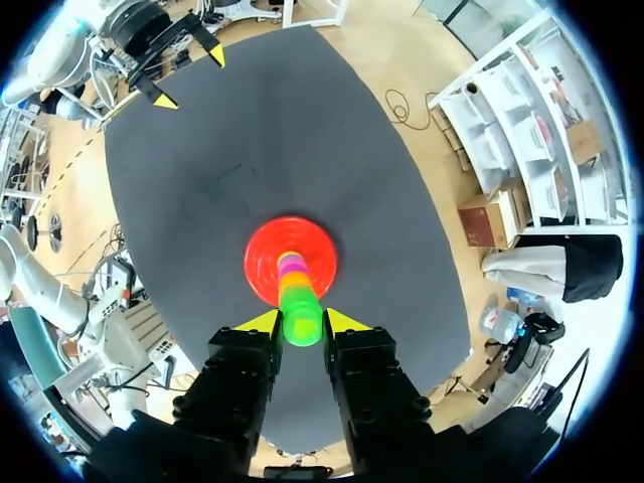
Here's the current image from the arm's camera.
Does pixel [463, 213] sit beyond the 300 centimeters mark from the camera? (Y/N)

N

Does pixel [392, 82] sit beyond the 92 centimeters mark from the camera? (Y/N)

Y

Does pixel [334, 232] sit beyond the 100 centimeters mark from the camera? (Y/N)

N

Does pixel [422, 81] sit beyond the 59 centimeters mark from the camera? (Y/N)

Y

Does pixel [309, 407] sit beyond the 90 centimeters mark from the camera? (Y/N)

N

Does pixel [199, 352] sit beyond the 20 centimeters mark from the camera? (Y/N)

Y

